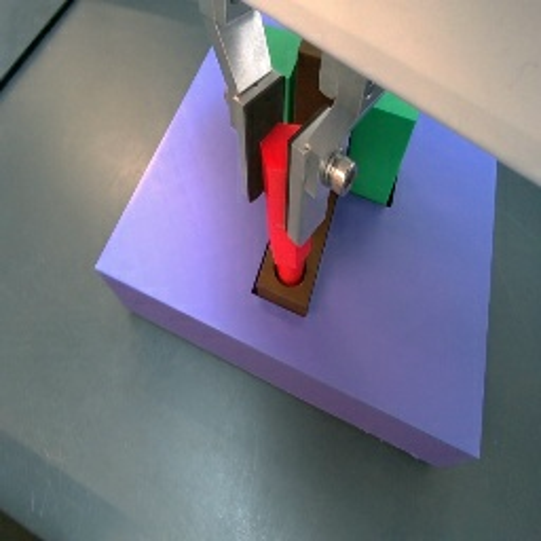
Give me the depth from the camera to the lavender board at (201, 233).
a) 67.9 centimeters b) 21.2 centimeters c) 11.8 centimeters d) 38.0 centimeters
b
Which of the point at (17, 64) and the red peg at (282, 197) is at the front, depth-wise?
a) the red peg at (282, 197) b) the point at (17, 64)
a
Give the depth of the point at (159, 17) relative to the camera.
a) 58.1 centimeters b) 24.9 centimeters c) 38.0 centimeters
c
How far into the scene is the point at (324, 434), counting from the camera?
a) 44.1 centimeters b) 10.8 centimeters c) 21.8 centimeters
c
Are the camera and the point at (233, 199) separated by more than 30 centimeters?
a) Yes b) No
b
